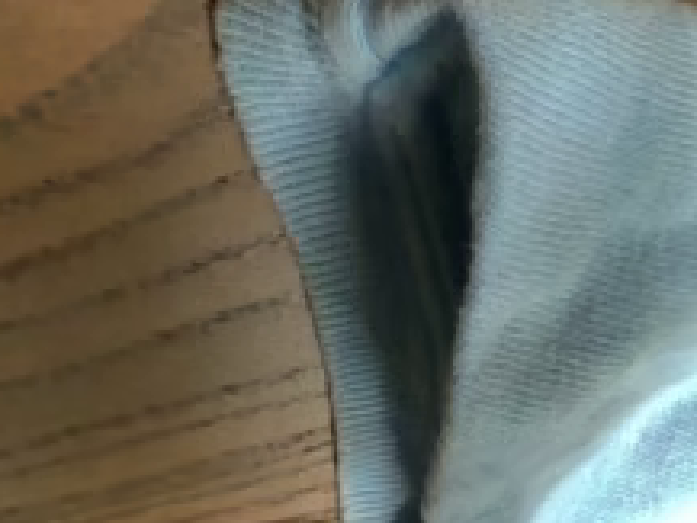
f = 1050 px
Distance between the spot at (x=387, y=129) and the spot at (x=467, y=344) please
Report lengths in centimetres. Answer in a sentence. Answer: The direct distance between the spot at (x=387, y=129) and the spot at (x=467, y=344) works out to 2.9 cm.
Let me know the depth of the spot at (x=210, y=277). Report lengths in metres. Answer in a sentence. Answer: Seen from the camera, the spot at (x=210, y=277) lies at a depth of 0.126 m.
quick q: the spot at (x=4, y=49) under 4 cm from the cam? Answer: No.
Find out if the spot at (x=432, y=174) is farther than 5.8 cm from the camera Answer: Yes.
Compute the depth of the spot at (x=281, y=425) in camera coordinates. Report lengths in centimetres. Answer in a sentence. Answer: The spot at (x=281, y=425) sits 14.1 cm from the camera.
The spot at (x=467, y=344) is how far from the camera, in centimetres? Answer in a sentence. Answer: From the viewpoint of this photo, the spot at (x=467, y=344) is 12.7 cm away.
